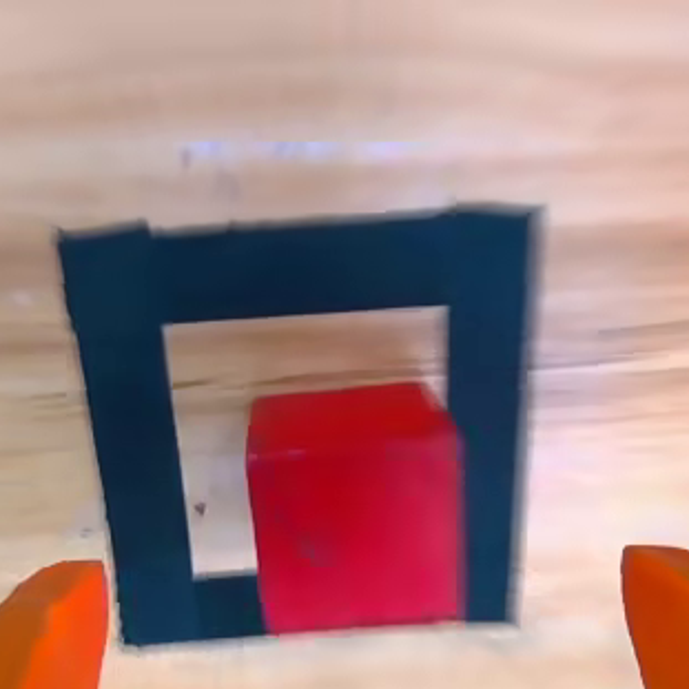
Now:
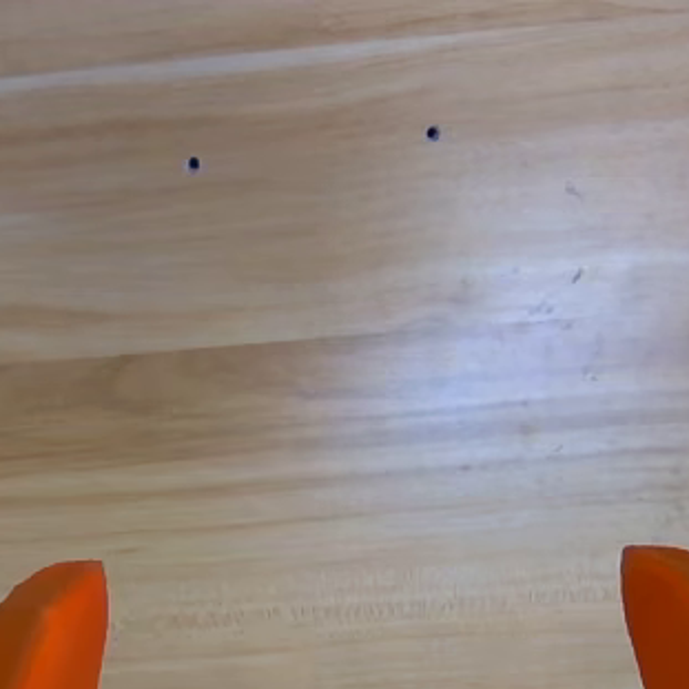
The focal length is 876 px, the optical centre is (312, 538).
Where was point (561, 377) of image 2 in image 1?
out of view
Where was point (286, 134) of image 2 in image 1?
out of view
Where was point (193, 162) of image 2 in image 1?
out of view
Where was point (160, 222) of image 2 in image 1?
out of view
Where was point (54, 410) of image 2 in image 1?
out of view
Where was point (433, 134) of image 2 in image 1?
out of view
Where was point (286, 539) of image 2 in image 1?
out of view
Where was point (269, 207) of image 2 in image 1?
out of view
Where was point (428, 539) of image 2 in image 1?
out of view
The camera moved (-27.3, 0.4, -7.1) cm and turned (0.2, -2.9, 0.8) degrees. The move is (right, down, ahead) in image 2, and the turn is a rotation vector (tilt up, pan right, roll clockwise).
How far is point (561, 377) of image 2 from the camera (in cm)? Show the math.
In image 1: out of view, so can't triangulate
Depth: about 26.8 cm
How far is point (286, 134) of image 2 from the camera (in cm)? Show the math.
In image 1: out of view, so can't triangulate
Depth: about 24.0 cm
